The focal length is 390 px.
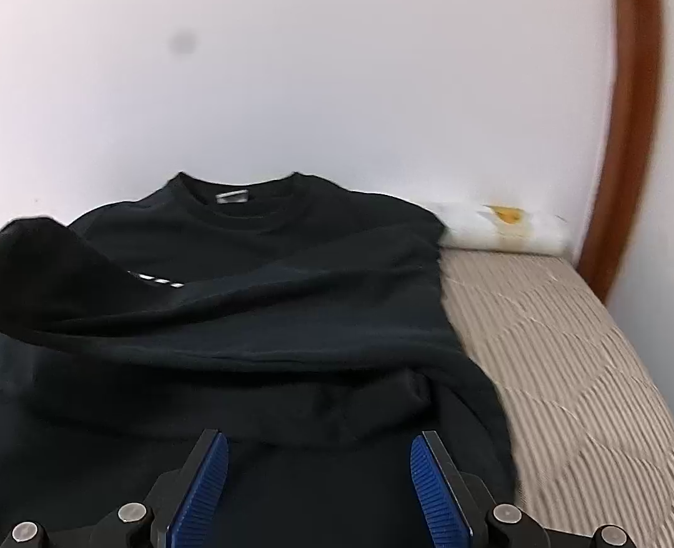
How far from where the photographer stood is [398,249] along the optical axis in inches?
17.00

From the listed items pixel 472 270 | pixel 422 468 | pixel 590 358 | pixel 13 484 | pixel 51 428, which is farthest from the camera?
pixel 472 270

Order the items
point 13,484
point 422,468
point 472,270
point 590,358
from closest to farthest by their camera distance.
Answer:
point 422,468 < point 13,484 < point 590,358 < point 472,270

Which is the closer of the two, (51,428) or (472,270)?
(51,428)

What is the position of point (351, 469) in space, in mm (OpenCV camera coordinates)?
(10, 119, 215)

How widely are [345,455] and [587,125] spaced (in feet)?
1.855

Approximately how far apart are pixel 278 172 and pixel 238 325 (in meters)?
0.253

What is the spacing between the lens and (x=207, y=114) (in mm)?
455

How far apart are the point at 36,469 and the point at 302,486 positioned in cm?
20.5

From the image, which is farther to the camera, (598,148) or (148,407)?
(598,148)

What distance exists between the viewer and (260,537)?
0.174 meters

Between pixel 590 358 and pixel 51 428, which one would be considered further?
pixel 590 358

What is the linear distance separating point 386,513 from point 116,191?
20.85 inches

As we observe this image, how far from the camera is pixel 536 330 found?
362 millimetres

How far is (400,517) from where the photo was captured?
0.186m

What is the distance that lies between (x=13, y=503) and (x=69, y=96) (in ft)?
1.671

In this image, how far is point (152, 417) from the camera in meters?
0.245

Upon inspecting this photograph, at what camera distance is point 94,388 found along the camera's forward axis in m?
0.251

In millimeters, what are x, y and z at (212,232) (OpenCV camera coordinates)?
(-151, -53, 453)

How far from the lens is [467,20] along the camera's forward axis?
40.8 cm

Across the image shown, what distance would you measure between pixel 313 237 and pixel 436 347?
9.48 inches

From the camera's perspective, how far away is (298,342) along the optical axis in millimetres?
272

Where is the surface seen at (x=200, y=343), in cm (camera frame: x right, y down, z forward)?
(-10.6, 5.2, 28.3)
